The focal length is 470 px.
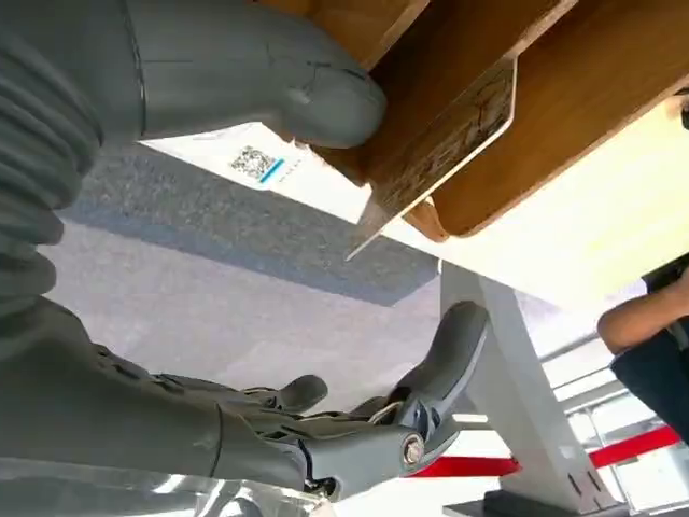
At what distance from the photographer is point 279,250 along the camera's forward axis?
1674 millimetres

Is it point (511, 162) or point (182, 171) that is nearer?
point (511, 162)

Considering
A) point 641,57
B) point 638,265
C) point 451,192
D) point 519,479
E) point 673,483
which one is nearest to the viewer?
point 641,57

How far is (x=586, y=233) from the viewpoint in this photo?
43.2 centimetres

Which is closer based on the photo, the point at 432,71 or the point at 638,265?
the point at 432,71

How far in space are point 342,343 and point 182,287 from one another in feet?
3.156

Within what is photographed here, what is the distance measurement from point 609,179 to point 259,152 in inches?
11.27

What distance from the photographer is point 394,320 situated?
2316mm

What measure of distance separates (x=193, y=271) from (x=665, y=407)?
1470 mm

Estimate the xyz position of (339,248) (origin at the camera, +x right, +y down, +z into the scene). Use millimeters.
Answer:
(-14, -37, 1711)

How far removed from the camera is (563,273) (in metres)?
0.494

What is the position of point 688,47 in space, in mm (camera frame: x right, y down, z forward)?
(86, -53, 110)

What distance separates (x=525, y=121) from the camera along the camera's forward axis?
0.146m

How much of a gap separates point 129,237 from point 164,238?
0.327 feet

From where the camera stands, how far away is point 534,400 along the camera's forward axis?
1126 mm

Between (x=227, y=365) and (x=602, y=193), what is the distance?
2303 mm

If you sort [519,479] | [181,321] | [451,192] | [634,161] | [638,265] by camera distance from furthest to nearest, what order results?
[181,321], [519,479], [638,265], [634,161], [451,192]

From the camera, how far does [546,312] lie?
2.376m

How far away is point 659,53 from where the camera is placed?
0.380 feet

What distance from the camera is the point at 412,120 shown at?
0.146 m

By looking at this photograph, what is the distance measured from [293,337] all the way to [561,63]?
2231 mm

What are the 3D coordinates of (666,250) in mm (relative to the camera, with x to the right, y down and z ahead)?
(362, -9, 496)
